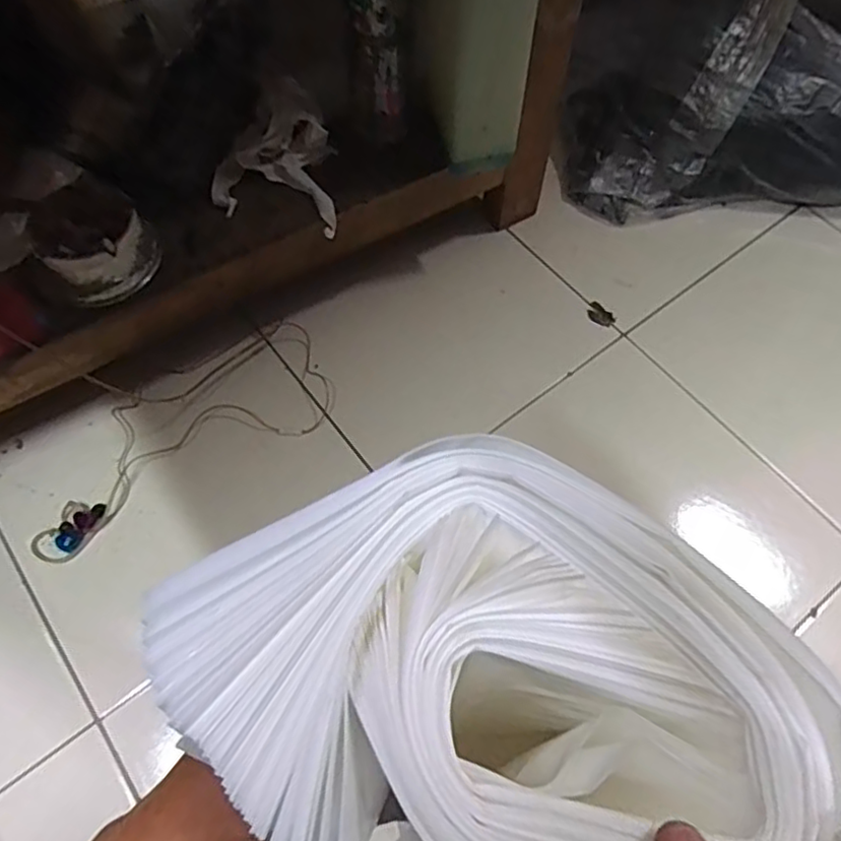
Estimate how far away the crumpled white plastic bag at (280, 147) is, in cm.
58.4
